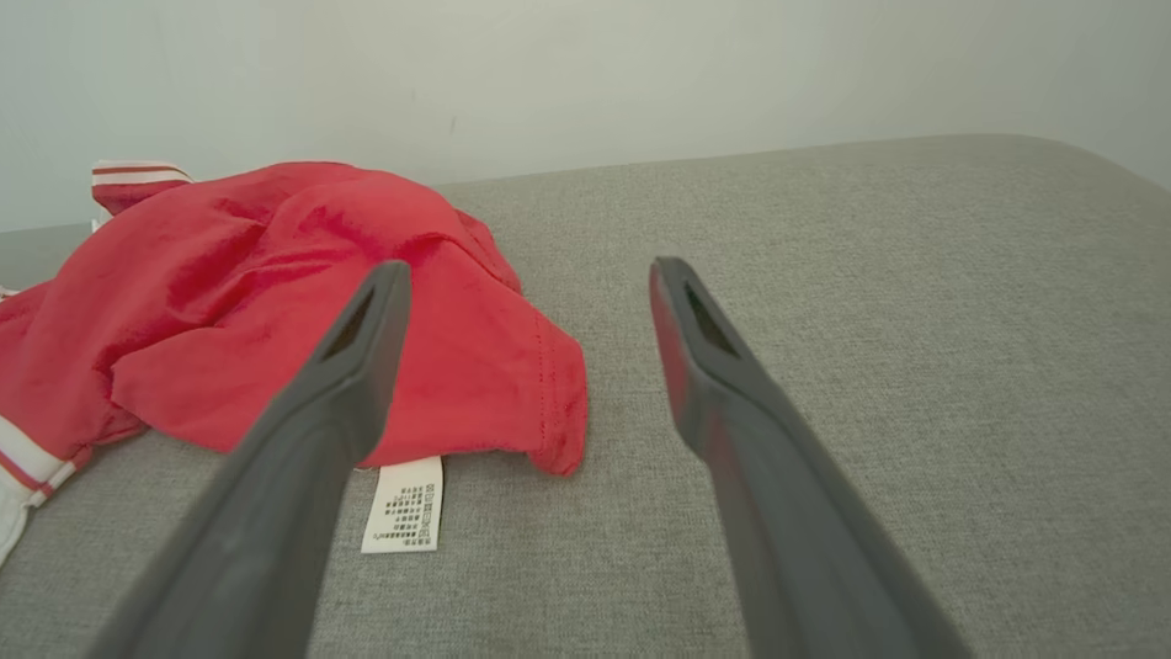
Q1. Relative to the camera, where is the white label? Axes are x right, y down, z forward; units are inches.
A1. -2.1, 3.4, 8.2

